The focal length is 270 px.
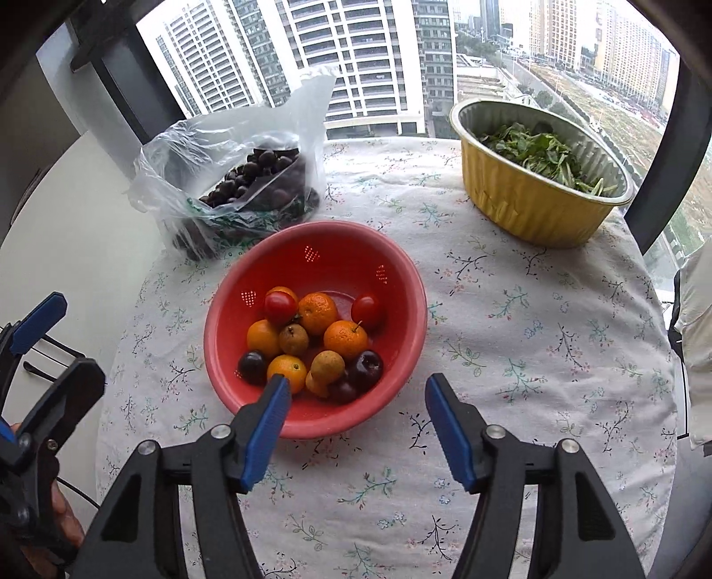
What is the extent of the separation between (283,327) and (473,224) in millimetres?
241

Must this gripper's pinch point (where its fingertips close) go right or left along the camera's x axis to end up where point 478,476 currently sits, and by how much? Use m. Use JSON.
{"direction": "right", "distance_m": 0.032}

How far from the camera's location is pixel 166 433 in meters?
0.24

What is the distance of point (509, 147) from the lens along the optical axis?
27.1 cm

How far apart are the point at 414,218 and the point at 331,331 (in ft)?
0.59

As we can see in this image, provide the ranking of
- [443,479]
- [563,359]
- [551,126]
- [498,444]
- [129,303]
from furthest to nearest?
1. [129,303]
2. [551,126]
3. [563,359]
4. [443,479]
5. [498,444]

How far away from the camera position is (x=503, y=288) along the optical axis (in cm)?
24.8

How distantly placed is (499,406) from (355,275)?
0.18 meters

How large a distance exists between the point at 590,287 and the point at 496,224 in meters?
0.14

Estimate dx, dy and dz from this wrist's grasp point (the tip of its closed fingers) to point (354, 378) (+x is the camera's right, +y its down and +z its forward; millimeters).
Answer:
(-3, 17, 78)

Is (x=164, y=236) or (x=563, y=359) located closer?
(x=563, y=359)

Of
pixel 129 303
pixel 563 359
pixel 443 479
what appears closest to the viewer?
pixel 443 479

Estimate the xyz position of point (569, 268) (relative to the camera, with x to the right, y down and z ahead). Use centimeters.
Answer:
(24.6, -4.7, 24.2)

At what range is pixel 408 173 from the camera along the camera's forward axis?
35.4cm

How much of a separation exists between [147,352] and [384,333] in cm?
32.9

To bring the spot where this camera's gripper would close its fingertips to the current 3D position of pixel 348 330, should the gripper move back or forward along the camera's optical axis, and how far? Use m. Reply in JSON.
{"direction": "forward", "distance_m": 0.098}

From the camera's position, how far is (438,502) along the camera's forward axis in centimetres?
17.5

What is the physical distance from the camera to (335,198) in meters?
0.35

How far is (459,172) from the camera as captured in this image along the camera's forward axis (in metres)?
0.34

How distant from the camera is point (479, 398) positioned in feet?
0.69

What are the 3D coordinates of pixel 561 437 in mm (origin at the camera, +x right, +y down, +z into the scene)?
(183, 115, 173)

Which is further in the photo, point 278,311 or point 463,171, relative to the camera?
point 463,171

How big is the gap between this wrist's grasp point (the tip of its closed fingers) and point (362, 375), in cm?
7.7

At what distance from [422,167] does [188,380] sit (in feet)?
1.39

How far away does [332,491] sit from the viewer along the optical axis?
19.7cm

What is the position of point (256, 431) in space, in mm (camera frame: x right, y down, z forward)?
(-32, 39, 78)

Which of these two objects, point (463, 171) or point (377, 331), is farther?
point (463, 171)
